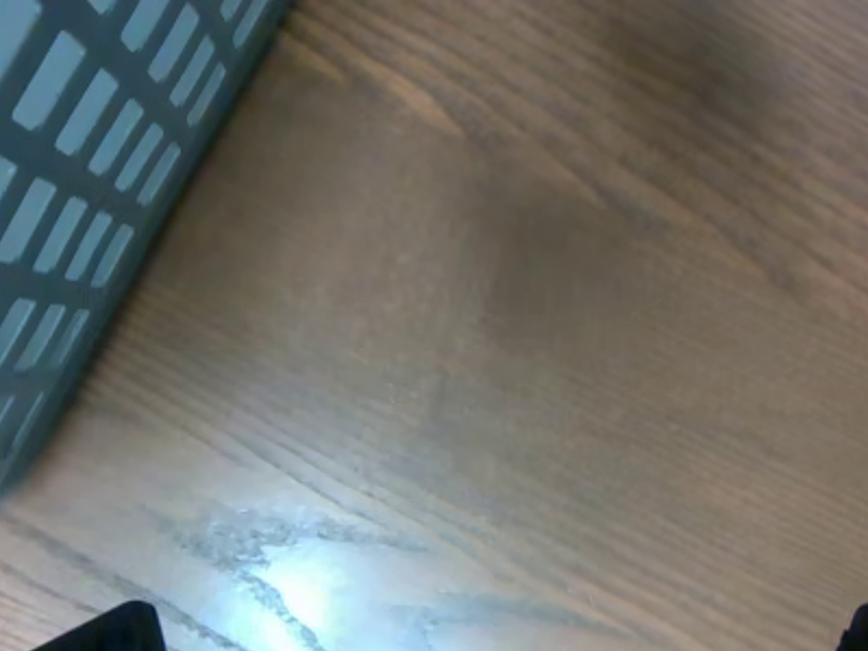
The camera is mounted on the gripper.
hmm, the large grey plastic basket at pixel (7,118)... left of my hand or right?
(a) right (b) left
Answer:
b
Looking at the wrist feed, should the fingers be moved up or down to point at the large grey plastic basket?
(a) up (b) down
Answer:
a
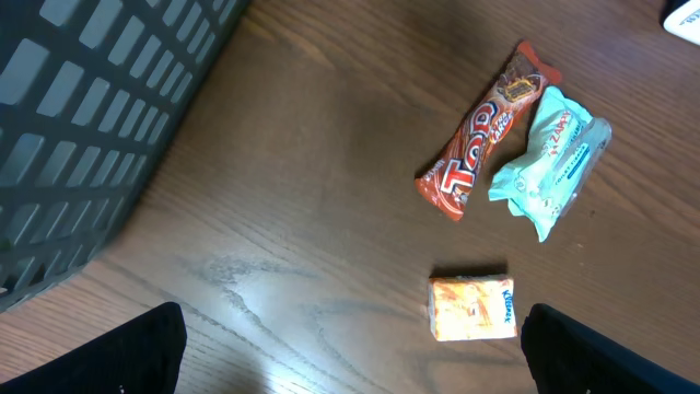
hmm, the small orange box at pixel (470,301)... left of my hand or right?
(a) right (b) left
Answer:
a
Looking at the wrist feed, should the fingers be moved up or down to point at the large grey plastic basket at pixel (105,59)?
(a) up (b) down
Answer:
a
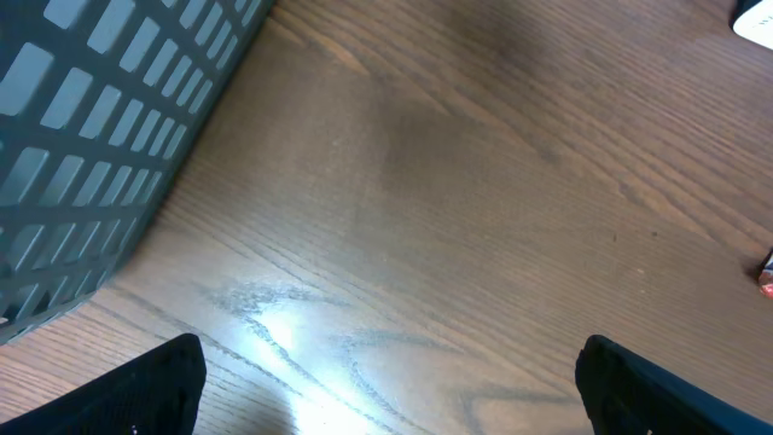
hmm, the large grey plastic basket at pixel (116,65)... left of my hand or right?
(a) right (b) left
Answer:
b
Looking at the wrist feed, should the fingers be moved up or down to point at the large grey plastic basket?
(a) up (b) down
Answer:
a
